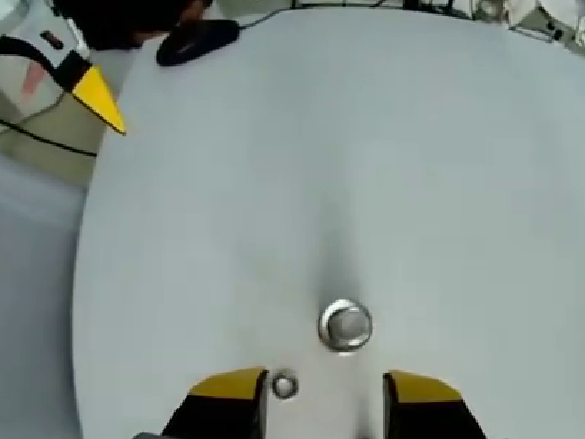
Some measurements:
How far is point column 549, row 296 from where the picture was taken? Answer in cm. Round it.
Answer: 19
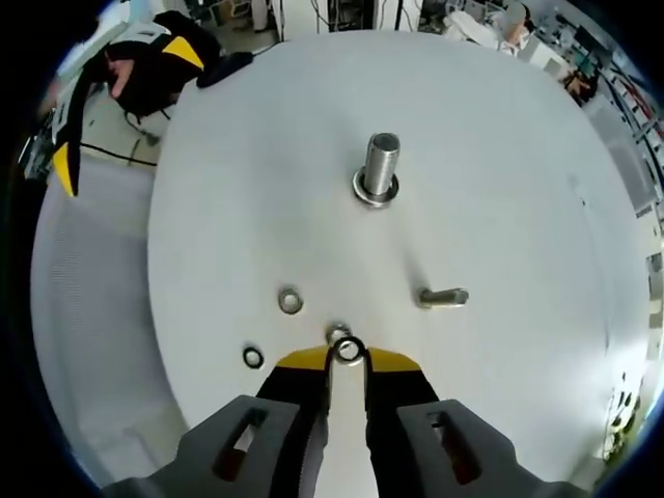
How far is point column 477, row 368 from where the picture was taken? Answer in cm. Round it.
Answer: 14
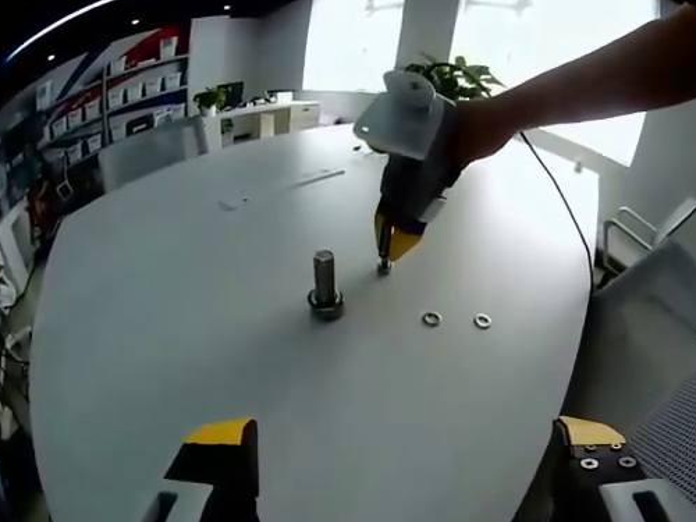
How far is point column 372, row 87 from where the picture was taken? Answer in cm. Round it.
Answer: 264
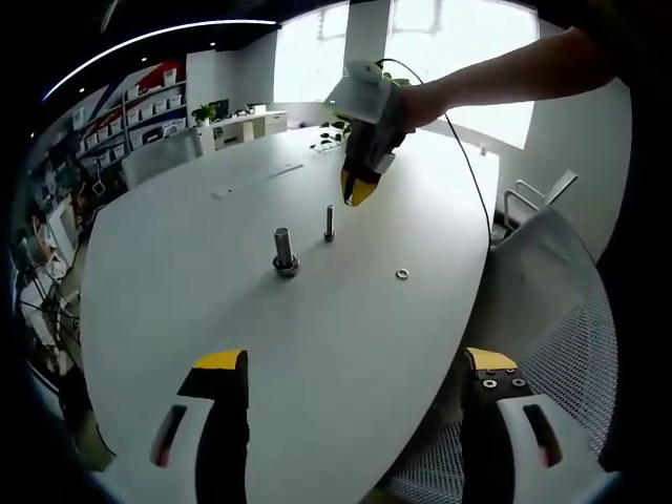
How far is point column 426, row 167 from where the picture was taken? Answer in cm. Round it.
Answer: 75
